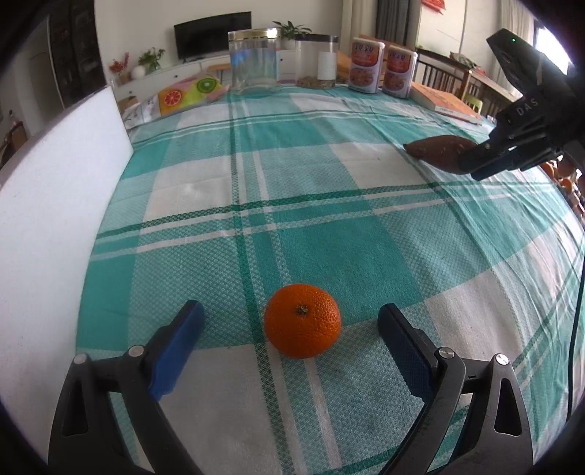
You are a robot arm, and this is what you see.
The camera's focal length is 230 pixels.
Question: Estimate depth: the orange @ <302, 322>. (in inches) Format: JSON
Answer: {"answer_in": 3.4}

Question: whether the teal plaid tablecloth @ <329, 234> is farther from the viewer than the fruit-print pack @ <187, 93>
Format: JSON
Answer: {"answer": false}

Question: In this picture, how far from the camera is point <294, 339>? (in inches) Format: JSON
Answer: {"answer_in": 3.3}

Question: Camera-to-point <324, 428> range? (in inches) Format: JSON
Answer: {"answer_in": 3.1}

